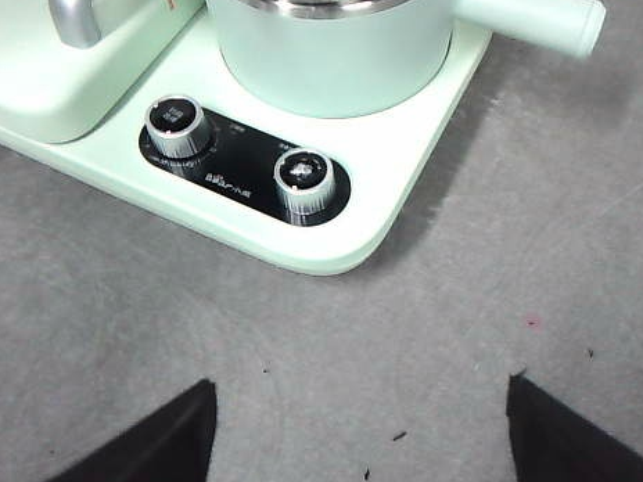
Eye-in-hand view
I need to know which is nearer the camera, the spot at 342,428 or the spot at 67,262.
the spot at 342,428
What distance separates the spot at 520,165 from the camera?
16.8 inches
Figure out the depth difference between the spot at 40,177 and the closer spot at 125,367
2.8 inches
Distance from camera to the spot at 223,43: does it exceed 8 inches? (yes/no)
yes
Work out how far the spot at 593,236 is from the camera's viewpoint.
15.6 inches
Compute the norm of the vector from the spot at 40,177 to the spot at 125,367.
6.2 inches
